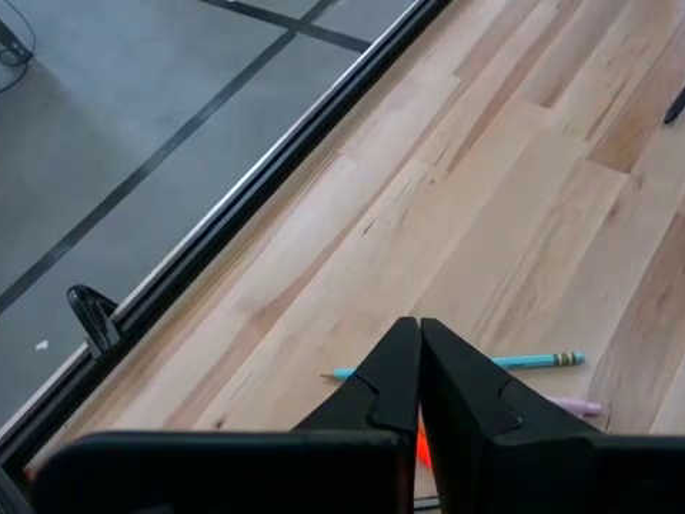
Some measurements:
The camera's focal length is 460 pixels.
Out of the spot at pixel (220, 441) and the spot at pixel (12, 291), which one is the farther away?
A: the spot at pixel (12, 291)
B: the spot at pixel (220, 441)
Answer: A
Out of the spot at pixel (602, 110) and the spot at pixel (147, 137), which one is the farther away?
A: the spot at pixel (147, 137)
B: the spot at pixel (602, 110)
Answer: A
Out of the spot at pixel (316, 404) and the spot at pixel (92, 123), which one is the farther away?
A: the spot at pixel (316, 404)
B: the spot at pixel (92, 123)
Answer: B
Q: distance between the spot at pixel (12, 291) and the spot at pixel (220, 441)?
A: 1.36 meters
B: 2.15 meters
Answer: B
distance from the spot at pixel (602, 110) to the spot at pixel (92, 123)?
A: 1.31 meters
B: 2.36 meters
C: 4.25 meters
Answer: B
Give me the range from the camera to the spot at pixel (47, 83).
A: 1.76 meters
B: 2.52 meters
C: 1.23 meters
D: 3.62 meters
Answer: B
